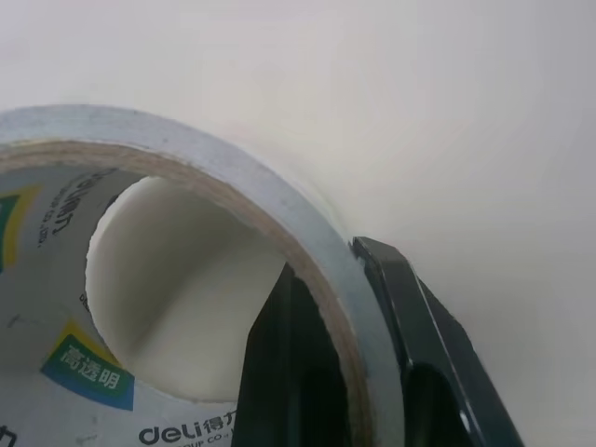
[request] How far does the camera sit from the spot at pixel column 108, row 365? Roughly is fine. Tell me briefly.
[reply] Roughly 9 centimetres from the viewpoint.
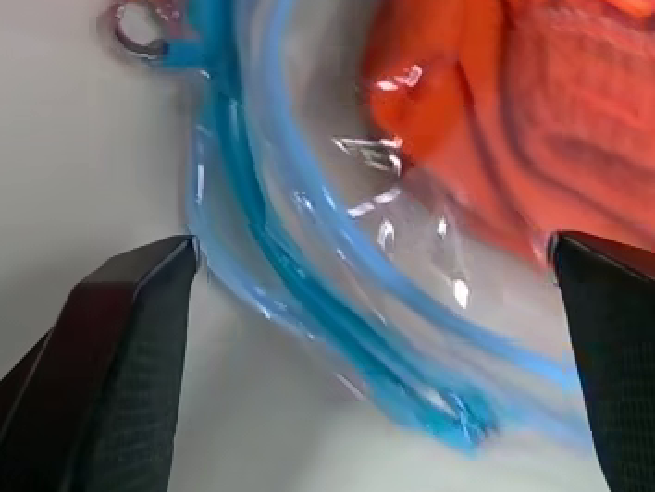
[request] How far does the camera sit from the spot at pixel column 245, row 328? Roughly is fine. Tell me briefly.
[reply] Roughly 13 centimetres from the viewpoint.
